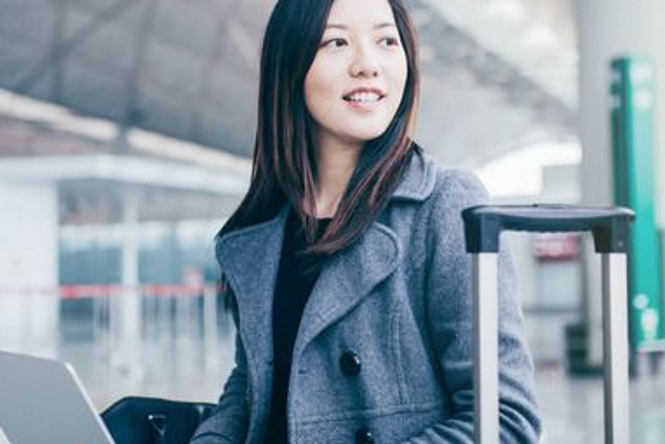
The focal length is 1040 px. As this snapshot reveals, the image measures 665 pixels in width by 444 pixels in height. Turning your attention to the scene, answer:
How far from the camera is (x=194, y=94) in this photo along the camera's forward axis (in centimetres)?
3862

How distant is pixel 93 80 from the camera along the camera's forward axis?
114 ft

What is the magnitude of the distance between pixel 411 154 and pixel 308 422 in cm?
56

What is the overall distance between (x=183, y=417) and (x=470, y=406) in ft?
2.61

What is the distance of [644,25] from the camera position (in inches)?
399

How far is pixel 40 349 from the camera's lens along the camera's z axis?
16.5m

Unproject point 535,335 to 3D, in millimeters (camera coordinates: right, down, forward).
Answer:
(3460, 1933, 18033)

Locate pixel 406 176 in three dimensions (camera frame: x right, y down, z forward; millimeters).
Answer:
(141, -87, 2000)

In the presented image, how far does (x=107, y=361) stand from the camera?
1374cm

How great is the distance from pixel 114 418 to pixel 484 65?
102 ft

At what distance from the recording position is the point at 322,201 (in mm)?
2129

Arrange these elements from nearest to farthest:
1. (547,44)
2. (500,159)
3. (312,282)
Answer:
(312,282) < (547,44) < (500,159)

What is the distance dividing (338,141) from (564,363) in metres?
10.3

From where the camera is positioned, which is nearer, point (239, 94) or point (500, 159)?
point (239, 94)

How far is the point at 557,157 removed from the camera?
59690mm

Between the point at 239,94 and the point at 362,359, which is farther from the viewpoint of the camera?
the point at 239,94

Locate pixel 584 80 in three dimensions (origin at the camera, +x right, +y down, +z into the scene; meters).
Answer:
(2.56, -1.44, 10.74)

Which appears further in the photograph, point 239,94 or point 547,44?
point 239,94

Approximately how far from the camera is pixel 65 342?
1881cm

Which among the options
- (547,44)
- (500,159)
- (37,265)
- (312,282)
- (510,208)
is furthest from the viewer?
(500,159)

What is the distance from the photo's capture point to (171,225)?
3742cm

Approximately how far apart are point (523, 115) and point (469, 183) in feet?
174

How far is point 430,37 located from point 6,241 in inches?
536
